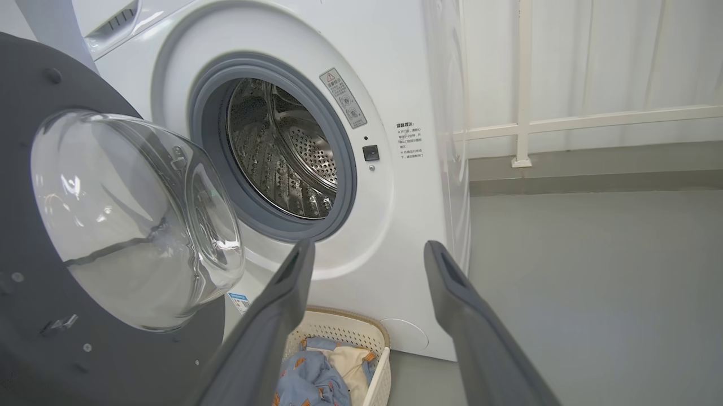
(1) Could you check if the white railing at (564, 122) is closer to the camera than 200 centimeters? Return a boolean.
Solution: true
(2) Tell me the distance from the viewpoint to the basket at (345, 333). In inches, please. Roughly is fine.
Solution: approximately 23 inches
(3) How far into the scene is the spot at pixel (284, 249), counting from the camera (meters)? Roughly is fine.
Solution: approximately 0.57 meters
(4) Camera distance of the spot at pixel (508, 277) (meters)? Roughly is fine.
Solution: approximately 0.72 meters
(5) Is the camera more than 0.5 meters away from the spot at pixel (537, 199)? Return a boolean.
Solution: true
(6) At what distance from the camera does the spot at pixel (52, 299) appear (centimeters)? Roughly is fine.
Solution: approximately 19 centimeters
